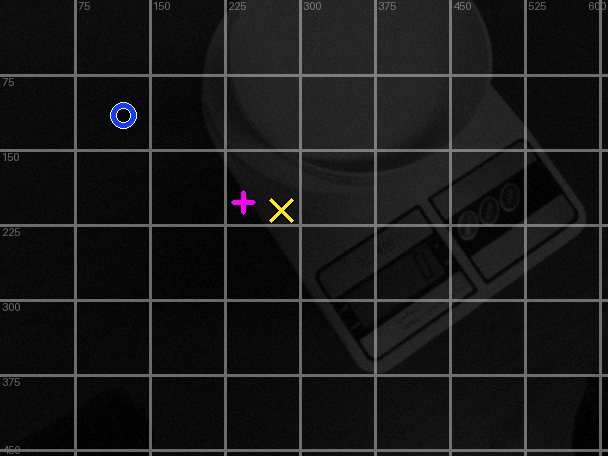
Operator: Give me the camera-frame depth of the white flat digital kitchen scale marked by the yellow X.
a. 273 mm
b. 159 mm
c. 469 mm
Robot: a
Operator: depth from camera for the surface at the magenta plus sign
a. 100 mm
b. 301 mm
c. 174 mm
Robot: b
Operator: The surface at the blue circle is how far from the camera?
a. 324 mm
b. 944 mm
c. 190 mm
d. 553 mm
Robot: a
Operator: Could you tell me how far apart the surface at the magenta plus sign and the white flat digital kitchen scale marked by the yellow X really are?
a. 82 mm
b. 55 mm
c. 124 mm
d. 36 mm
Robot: d
